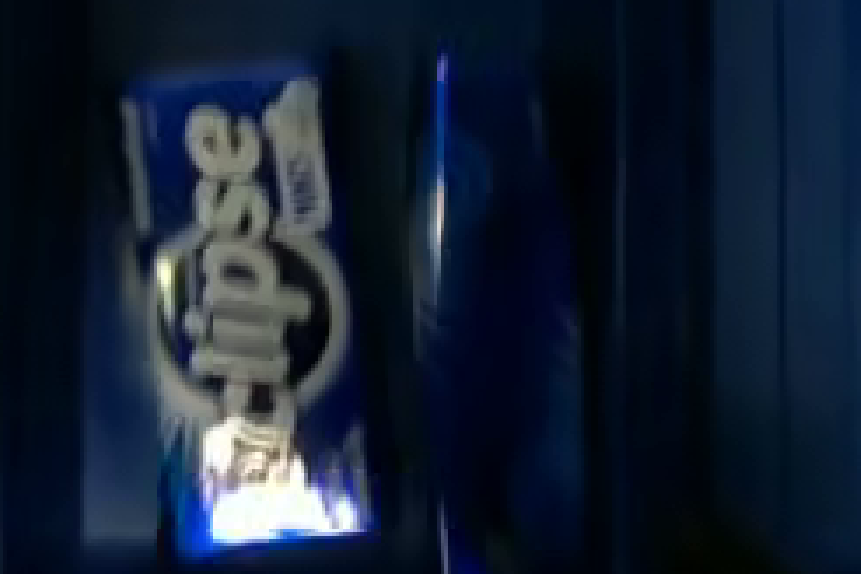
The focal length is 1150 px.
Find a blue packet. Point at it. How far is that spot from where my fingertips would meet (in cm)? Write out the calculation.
Where the fingertips would meet: at (322, 513), depth ≈ 9.9 cm
Blue packet: at (250, 337), depth ≈ 17.3 cm
Ahead = object depth - fingertip depth = 17.3 - 9.9 = 7.4 cm
Right of the fingertips ≈ -1.1 cm
Down from the fingertips ≈ -0.4 cm
Straight-line distance = √(ahead² + right² + down²) = √(7.4² + (-1.1)² + (-0.4)²) = 7.5 cm
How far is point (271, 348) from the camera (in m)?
0.173
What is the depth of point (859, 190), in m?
0.197
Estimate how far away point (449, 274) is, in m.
0.160
